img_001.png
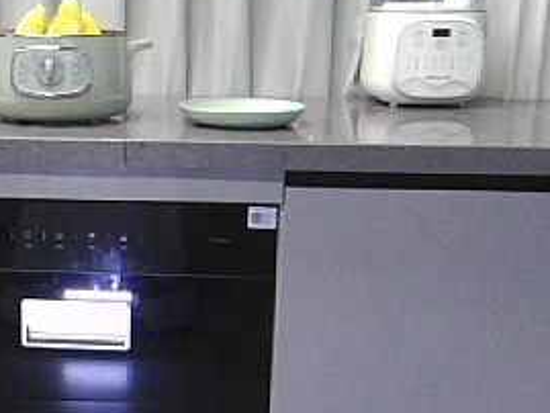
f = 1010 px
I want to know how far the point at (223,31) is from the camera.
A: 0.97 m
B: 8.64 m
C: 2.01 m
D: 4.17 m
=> C
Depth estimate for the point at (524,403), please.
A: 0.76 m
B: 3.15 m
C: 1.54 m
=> C
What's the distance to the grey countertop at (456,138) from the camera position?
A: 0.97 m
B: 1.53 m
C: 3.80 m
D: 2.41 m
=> B
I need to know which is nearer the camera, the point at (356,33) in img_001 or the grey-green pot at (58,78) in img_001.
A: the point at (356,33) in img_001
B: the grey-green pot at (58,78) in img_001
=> B
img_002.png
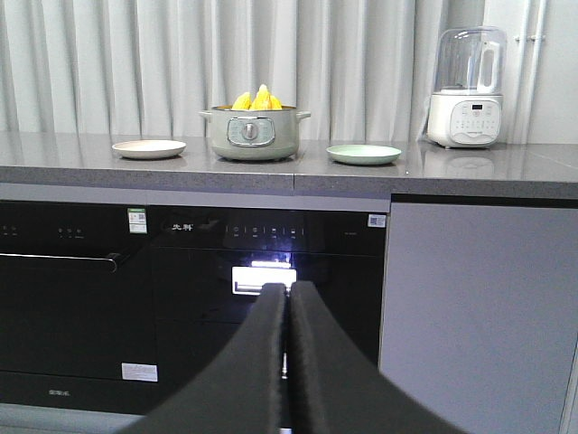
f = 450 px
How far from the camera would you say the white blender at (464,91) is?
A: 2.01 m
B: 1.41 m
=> B
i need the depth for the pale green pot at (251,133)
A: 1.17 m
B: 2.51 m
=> A
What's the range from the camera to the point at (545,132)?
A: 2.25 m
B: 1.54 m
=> B
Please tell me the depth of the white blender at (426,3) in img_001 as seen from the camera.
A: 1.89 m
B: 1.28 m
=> A
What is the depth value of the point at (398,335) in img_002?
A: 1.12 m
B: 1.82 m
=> A
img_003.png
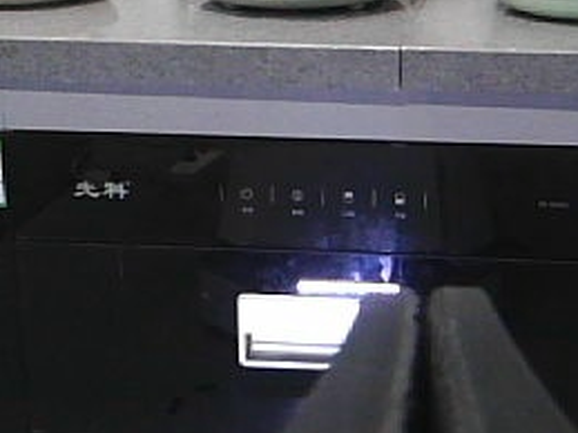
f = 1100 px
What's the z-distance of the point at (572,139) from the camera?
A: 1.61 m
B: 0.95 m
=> B
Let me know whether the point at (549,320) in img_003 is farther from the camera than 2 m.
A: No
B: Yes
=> A
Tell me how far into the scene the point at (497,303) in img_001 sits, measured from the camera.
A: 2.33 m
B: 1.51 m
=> B
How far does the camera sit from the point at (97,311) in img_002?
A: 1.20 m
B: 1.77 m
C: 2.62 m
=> A
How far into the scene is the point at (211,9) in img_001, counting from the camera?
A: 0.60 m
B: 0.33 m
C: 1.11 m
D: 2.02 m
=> D
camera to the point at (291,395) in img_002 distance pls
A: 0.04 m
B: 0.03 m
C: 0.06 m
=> C
